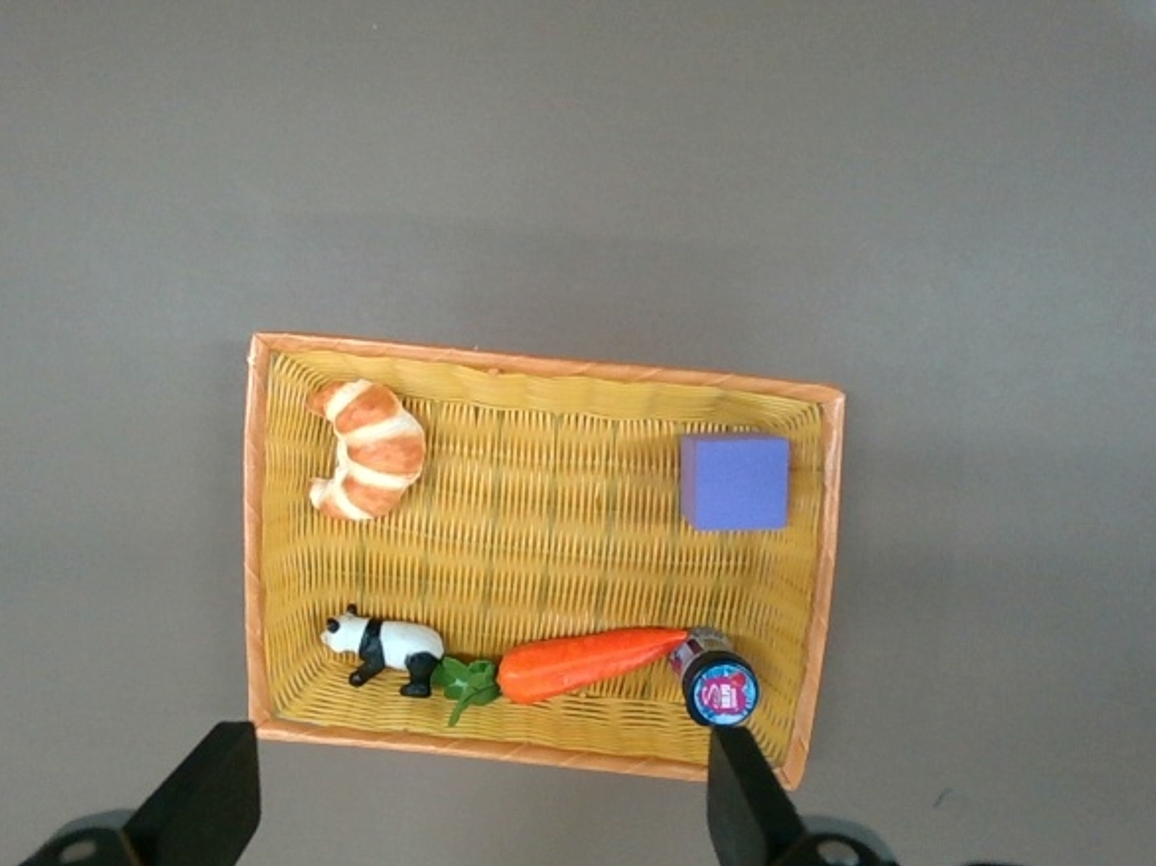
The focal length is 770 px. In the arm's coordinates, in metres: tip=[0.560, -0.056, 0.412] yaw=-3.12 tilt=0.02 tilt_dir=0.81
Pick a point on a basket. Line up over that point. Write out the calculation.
Basket: at (539, 527)
Where the gripper would land: (526, 507)
Error right in the image ≈ 0.009 m
Error up in the image ≈ -0.015 m
Image right, in the arm's axes = (cos(yaw), sin(yaw)) = (cos(-3.12), sin(-3.12)) = (-1.000, -0.022)
Image up, in the arm's axes = (-sin(yaw), cos(yaw)) = (0.022, -1.000)
Move = error right × image right + error up × image up = 0.009 × (-1.000, -0.022) + (-0.015) × (0.022, -1.000) = (-0.009, 0.015) m
New position = tip + move = (0.560, -0.056) + (-0.009, 0.015) = (0.551, -0.041) m
Distance to move = √((-0.009)² + 0.015²) = 0.017 m
Already lined up (within 0.02 m)? 0.017 < 0.02, so yes
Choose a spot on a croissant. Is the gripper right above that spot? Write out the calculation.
Croissant: at (377, 433)
Where the gripper would land: (526, 507)
Error right in the image ≈ -0.099 m
Error up in the image ≈ 0.060 m
Image right, in the arm's axes = (cos(yaw), sin(yaw)) = (cos(-3.12), sin(-3.12)) = (-1.000, -0.022)
Image up, in the arm's axes = (-sin(yaw), cos(yaw)) = (0.022, -1.000)
Move = error right × image right + error up × image up = -0.099 × (-1.000, -0.022) + 0.060 × (0.022, -1.000) = (0.100, -0.058) m
New position = tip + move = (0.560, -0.056) + (0.100, -0.058) = (0.660, -0.114) m
Distance to move = √(0.100² + (-0.058)²) = 0.116 m
Lined up (within 0.02 m)? 0.116 ≥ 0.02, so no
